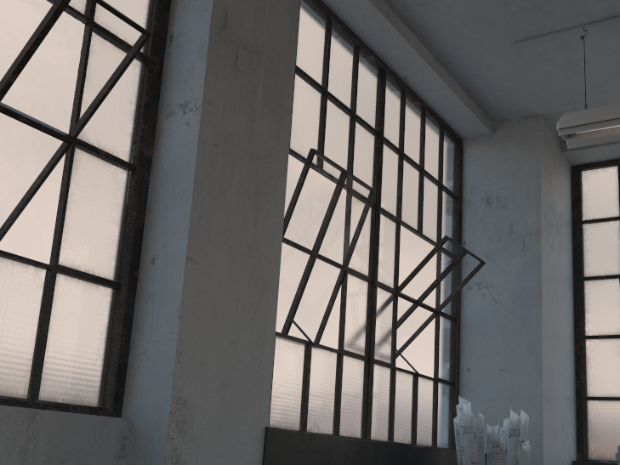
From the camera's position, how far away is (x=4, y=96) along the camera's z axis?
2367 mm

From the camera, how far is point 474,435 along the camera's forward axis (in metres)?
3.94

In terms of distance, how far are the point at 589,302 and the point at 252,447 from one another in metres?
3.68

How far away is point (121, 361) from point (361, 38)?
2.58 metres

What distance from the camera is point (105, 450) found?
8.09 ft

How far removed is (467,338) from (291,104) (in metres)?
2.57

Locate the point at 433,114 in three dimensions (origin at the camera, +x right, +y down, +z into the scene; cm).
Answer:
(85, -81, 524)

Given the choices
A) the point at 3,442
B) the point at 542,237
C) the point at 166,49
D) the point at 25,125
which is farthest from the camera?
the point at 542,237

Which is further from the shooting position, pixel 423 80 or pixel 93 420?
pixel 423 80

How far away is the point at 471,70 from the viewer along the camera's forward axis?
4.89 m

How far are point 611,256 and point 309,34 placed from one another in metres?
3.06

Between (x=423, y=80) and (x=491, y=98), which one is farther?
(x=491, y=98)

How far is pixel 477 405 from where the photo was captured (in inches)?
198

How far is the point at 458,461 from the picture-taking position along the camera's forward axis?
13.2ft

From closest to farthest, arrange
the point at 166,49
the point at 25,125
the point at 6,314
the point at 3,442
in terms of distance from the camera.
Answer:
1. the point at 3,442
2. the point at 6,314
3. the point at 25,125
4. the point at 166,49

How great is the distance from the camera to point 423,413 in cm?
471

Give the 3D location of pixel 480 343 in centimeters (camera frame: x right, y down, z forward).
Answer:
(117, 76, 514)

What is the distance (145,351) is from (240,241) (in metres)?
0.57

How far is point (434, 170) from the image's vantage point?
5234mm

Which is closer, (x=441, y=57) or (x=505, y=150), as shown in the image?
(x=441, y=57)

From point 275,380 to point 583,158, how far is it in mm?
3551

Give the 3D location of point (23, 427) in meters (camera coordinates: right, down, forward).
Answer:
(-0.86, 0.58, 2.22)

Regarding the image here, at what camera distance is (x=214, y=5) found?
9.65ft
